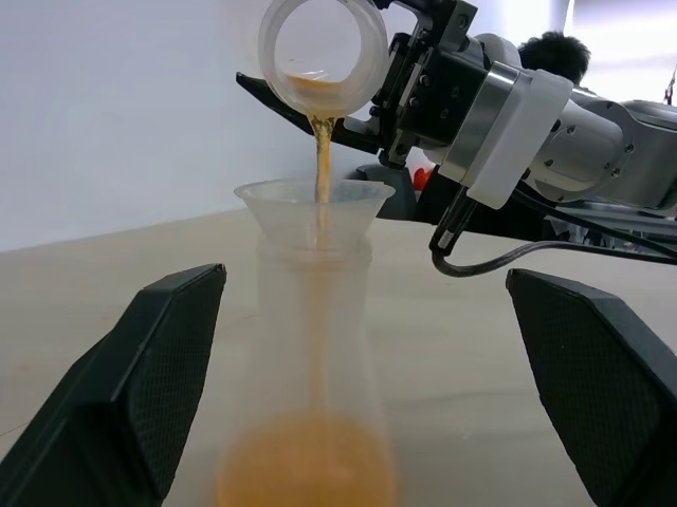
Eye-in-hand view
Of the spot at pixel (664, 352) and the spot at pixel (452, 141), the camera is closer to the spot at pixel (664, 352).
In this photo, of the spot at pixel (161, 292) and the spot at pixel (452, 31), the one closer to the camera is the spot at pixel (161, 292).
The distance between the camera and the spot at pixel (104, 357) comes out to 6cm.
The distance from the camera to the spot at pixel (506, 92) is 16cm.
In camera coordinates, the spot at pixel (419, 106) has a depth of 18cm.
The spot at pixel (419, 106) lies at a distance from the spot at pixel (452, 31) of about 3cm.
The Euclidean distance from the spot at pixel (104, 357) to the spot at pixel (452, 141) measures 15cm.
